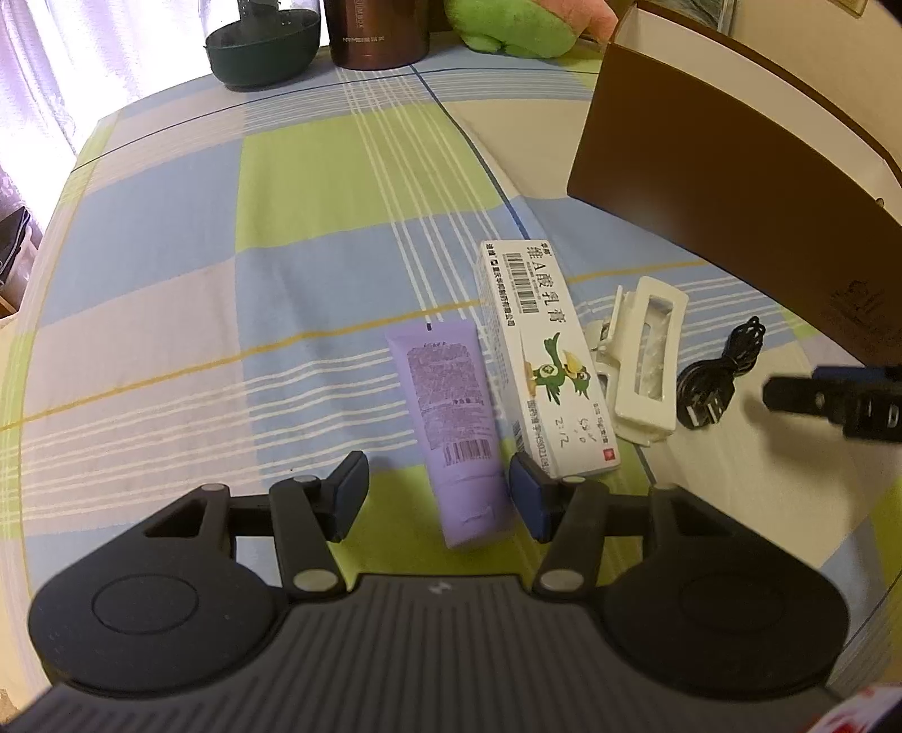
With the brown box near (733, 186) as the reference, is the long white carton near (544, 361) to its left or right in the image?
left
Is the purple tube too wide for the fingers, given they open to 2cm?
yes
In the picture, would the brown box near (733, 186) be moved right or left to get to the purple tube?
left
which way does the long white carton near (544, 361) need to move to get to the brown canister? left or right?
left
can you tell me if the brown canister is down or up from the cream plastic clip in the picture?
up
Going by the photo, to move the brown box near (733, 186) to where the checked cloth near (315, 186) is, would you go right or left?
left
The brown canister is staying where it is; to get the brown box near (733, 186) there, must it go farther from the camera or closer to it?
farther
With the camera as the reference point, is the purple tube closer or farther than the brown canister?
closer
